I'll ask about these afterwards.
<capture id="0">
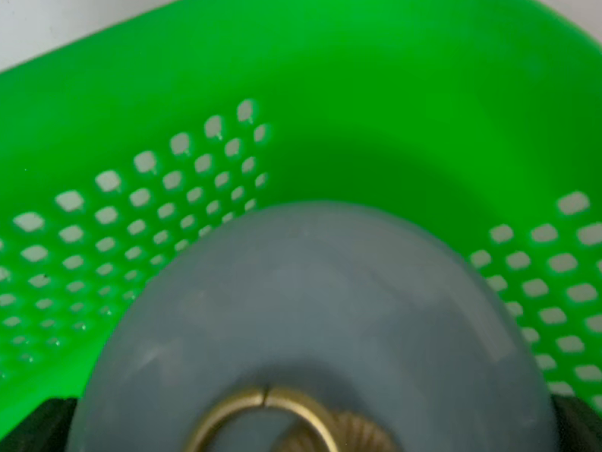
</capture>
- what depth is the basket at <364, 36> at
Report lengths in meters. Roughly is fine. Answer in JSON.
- {"estimate_m": 0.09}
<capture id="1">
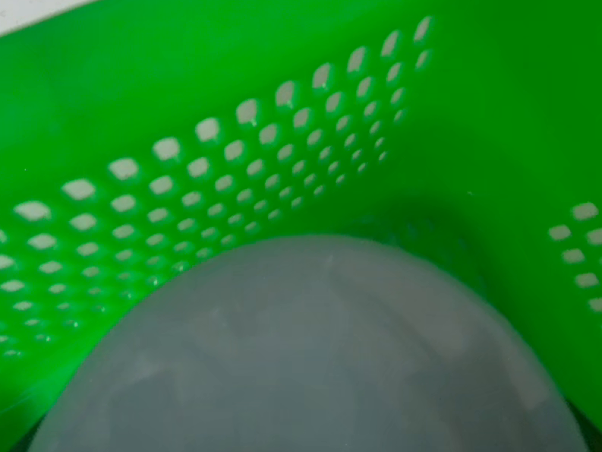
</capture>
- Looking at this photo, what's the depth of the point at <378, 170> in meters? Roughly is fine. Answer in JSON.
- {"estimate_m": 0.15}
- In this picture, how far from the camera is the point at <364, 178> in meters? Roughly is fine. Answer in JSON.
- {"estimate_m": 0.15}
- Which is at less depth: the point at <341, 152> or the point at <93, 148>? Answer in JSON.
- {"estimate": "point at <93, 148>"}
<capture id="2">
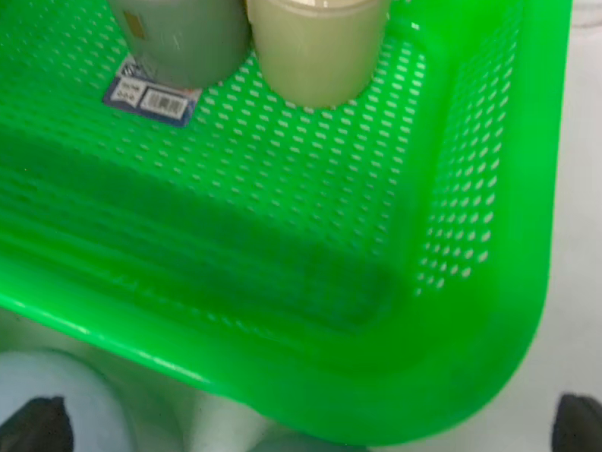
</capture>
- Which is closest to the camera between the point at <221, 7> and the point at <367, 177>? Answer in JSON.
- {"estimate": "point at <221, 7>"}
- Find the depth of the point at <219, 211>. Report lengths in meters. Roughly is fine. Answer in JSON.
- {"estimate_m": 0.29}
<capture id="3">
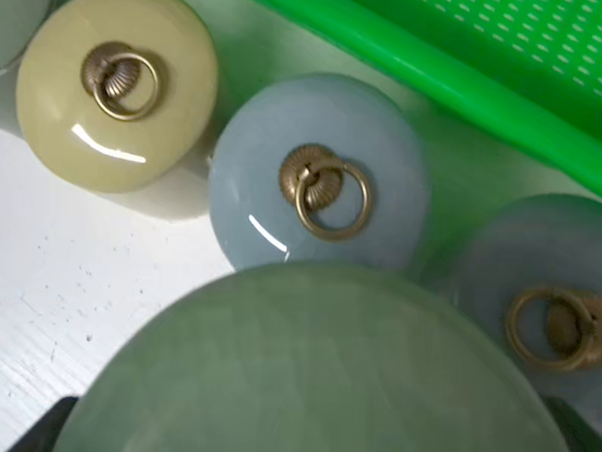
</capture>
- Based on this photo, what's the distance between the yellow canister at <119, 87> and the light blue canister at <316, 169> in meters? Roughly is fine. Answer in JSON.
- {"estimate_m": 0.08}
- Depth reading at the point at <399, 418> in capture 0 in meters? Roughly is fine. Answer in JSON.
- {"estimate_m": 0.08}
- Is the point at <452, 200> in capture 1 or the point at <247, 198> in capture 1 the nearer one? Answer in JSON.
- {"estimate": "point at <247, 198> in capture 1"}
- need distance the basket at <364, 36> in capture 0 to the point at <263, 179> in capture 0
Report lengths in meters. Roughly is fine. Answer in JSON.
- {"estimate_m": 0.05}
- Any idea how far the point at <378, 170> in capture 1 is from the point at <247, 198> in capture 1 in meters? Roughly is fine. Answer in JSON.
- {"estimate_m": 0.05}
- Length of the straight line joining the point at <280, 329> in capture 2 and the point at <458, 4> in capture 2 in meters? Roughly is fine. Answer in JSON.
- {"estimate_m": 0.20}
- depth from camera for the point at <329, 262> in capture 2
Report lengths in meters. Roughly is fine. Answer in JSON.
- {"estimate_m": 0.28}
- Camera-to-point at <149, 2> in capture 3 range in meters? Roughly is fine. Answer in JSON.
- {"estimate_m": 0.19}
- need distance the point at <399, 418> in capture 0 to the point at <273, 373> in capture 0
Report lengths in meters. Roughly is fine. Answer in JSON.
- {"estimate_m": 0.02}
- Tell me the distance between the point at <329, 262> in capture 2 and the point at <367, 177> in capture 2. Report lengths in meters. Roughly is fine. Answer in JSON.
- {"estimate_m": 0.05}
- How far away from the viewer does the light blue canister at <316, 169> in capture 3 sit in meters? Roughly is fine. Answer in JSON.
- {"estimate_m": 0.17}
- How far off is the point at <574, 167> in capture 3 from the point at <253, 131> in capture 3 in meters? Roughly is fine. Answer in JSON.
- {"estimate_m": 0.11}
